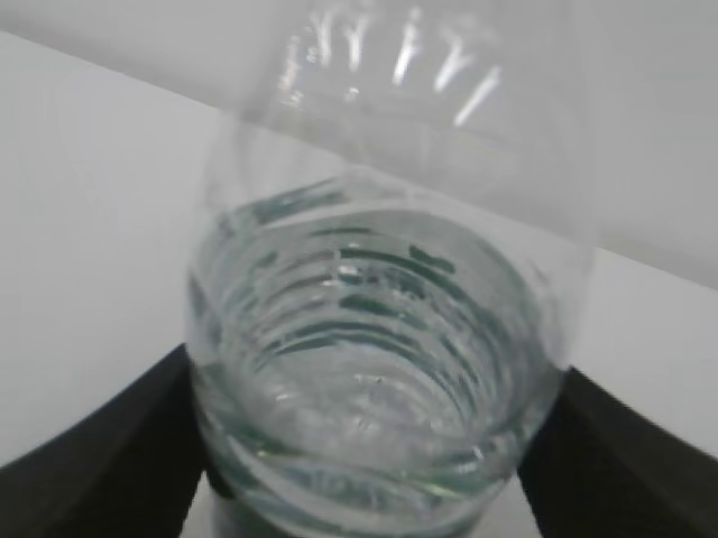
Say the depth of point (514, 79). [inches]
I'd say 10.9 inches.

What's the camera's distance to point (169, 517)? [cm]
It's about 9.7 centimeters away.

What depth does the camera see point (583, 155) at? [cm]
Depth: 27.9 centimeters.

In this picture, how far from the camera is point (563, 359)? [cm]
21.9 centimeters, roughly.

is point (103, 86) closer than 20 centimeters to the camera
no

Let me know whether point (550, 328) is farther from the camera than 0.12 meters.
yes

